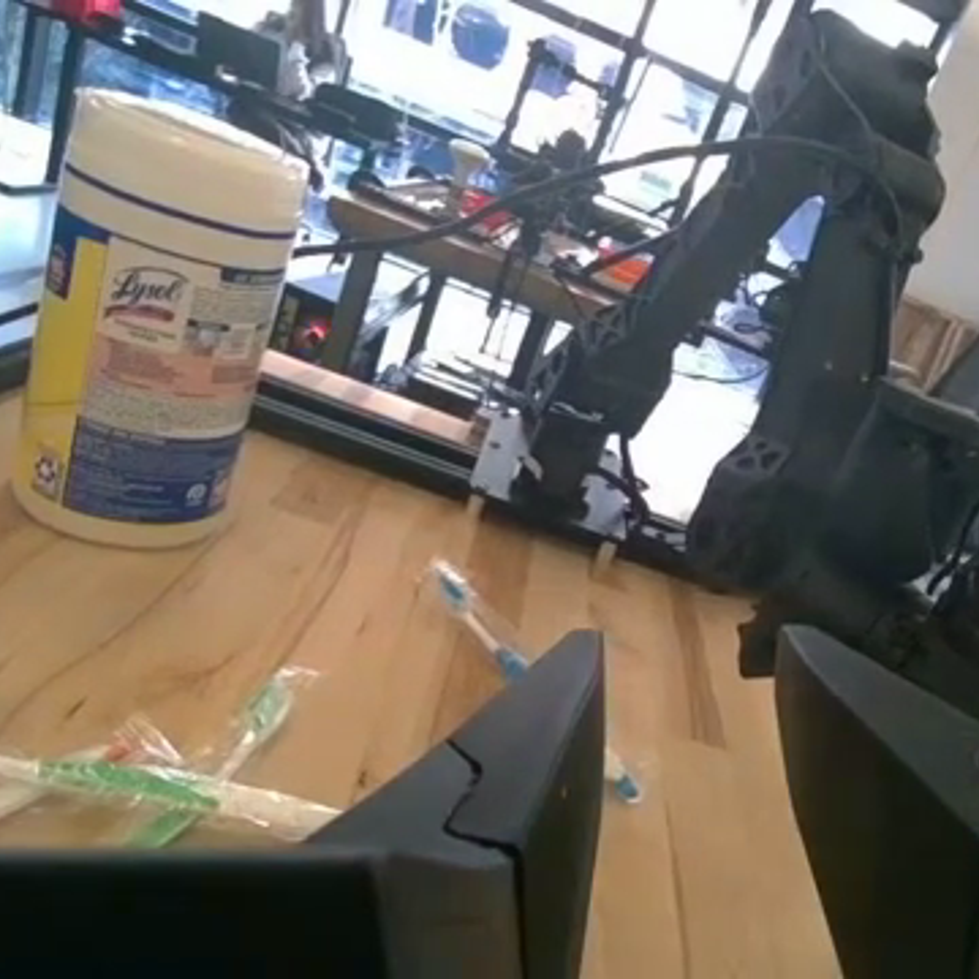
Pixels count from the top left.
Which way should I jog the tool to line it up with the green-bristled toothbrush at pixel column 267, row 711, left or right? Left
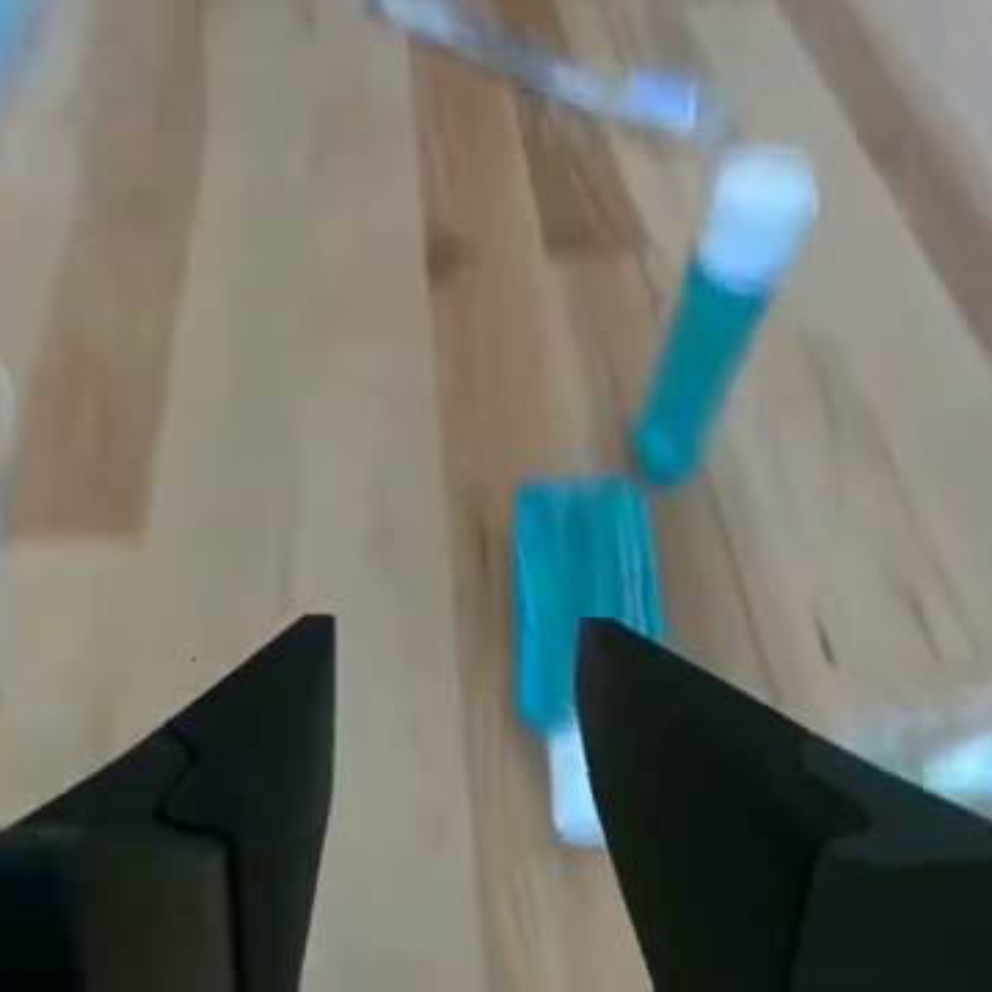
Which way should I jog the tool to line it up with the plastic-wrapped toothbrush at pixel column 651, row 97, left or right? Right
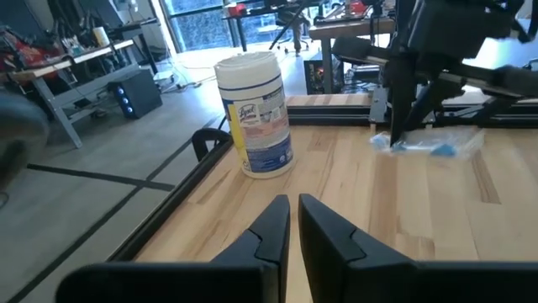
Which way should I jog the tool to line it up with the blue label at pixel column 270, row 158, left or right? Left
